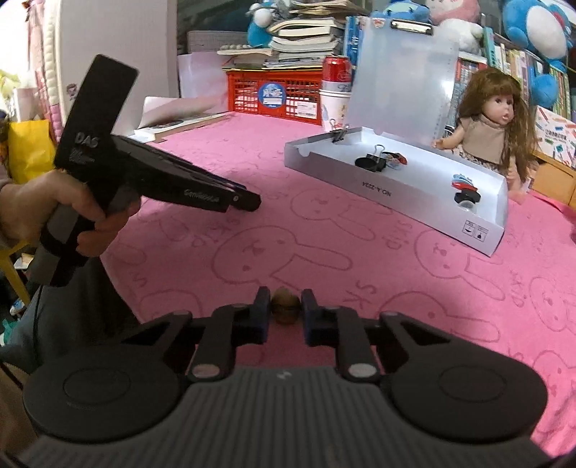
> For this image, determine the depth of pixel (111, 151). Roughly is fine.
approx. 0.14 m
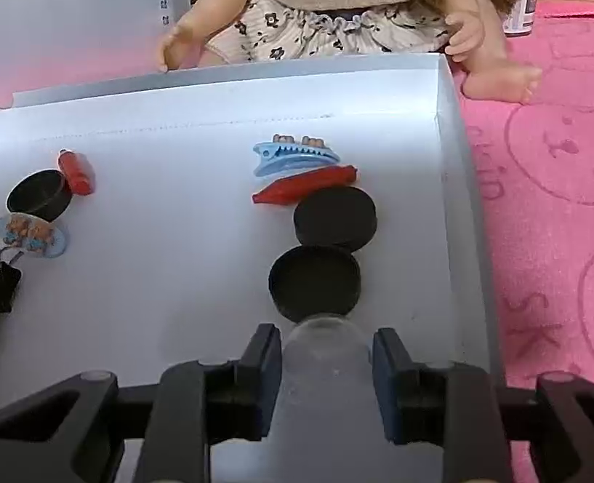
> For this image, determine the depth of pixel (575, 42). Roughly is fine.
approx. 0.30 m
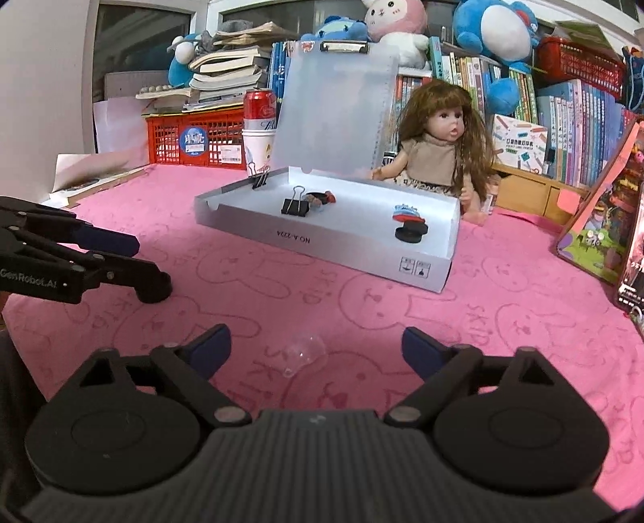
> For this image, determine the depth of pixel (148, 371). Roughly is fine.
approx. 0.07 m
